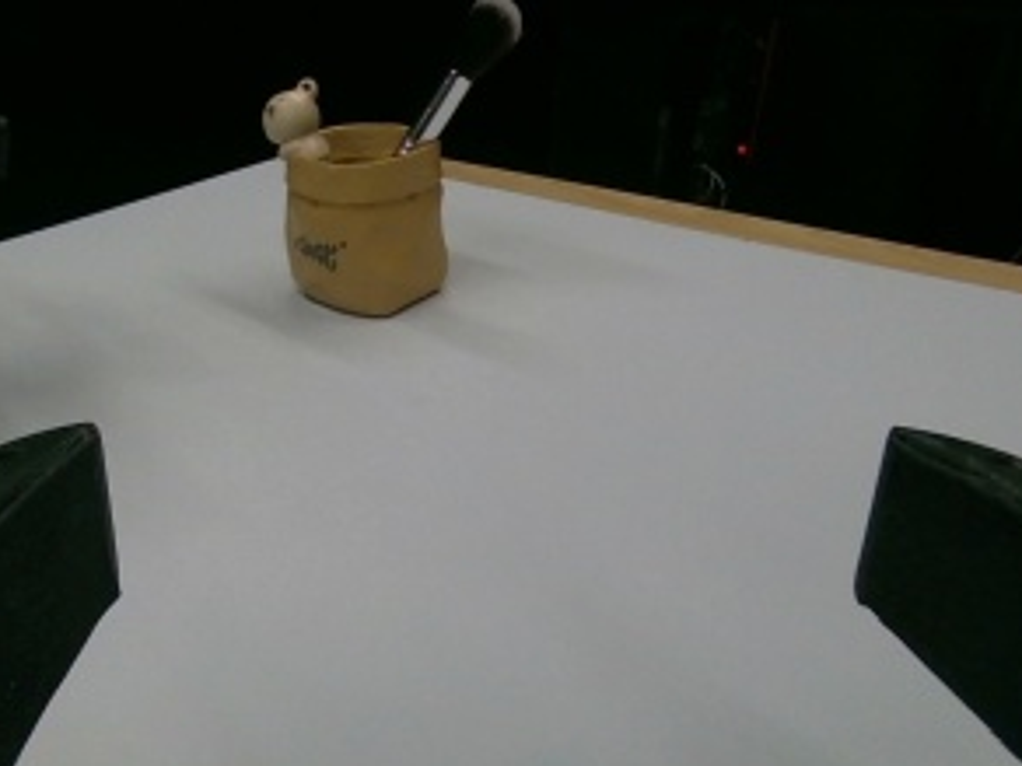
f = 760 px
The z-distance from the camera to the makeup brush at <470, 61> is 34.2 centimeters.
A grasp on the cup at <362, 229> requires a jaw opening of about 7.4 centimeters.
